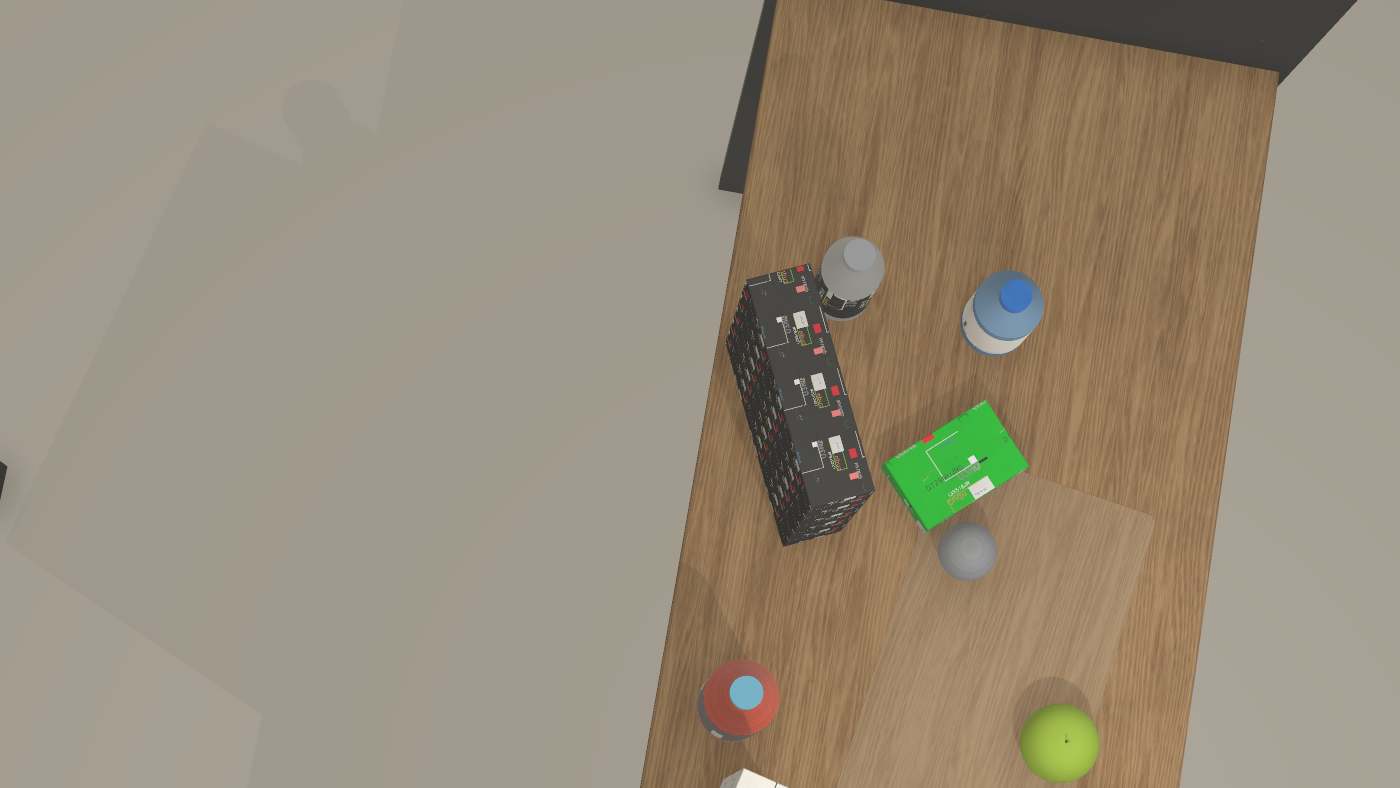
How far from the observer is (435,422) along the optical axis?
3.66 metres

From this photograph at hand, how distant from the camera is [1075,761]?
2.68m

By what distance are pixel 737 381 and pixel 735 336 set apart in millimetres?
92

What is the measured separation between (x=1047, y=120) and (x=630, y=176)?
0.98 metres

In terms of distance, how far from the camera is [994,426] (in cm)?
276.0

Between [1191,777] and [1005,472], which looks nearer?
[1005,472]

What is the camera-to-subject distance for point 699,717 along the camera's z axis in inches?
106.76

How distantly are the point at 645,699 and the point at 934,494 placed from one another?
960 mm

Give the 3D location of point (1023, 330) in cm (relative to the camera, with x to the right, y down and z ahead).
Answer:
(30.9, -6.1, 270.7)

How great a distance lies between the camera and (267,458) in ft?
11.93

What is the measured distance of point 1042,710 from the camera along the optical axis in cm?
270.1

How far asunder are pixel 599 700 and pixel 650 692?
2.59 inches

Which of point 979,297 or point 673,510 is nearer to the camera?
point 979,297

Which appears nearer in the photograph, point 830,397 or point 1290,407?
point 830,397

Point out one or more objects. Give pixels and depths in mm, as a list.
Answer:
- box (797,406): 2484 mm

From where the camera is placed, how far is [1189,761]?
363.5 cm

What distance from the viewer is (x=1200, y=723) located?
3644mm

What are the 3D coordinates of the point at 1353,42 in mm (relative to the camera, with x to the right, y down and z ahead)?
(879, -473, 3811)
